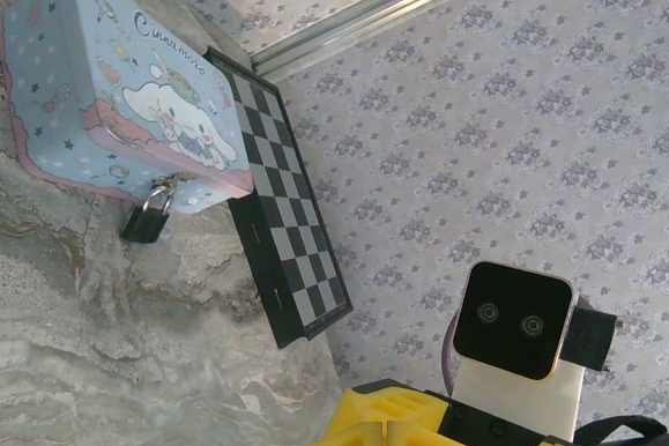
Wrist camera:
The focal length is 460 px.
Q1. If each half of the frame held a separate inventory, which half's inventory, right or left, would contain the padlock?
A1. left

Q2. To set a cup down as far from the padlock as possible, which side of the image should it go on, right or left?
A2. right

